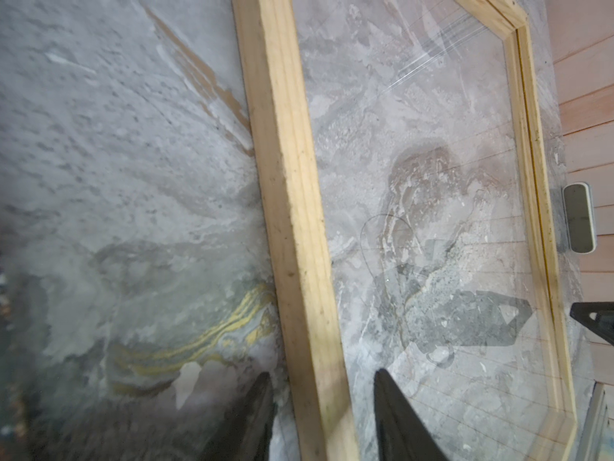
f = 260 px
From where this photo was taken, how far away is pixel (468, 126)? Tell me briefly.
Roughly 213mm from the viewpoint.
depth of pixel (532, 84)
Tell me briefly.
283mm from the camera.
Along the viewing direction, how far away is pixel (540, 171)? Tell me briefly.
281mm.
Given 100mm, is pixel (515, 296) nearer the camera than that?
Nope
